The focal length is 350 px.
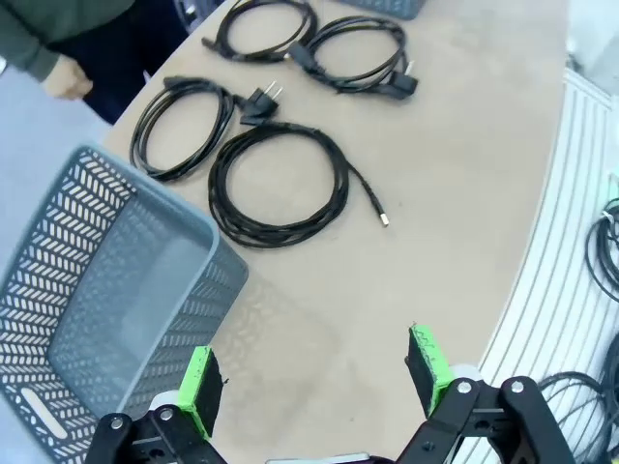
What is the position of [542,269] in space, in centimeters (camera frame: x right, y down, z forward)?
(38.8, 5.4, 49.1)

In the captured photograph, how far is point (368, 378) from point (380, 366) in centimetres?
1.8

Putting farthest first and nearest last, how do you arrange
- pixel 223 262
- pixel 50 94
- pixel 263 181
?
1. pixel 50 94
2. pixel 263 181
3. pixel 223 262

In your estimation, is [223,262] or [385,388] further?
[385,388]

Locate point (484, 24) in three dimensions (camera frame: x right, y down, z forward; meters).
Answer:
(0.292, -0.354, 0.456)

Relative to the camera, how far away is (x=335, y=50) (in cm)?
46.2

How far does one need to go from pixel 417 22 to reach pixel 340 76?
7.41 inches

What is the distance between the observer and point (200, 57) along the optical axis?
1.603 feet

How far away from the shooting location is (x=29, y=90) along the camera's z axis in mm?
1730

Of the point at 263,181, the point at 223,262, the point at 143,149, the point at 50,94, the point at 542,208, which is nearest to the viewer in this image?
the point at 223,262

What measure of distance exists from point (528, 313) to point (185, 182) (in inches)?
21.67

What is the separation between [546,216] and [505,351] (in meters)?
0.24

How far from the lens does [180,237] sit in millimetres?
405

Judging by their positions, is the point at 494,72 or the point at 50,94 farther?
the point at 50,94

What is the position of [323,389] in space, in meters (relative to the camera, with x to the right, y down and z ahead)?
(0.016, 0.161, 0.347)

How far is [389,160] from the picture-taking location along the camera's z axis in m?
0.41

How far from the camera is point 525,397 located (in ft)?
0.26

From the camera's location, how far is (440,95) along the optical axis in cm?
42.5

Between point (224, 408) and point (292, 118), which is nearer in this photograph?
point (224, 408)

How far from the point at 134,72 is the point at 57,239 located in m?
0.65

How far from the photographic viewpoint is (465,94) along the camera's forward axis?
1.384 feet

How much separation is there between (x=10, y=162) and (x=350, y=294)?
2326 mm

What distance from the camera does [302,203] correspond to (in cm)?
40.3
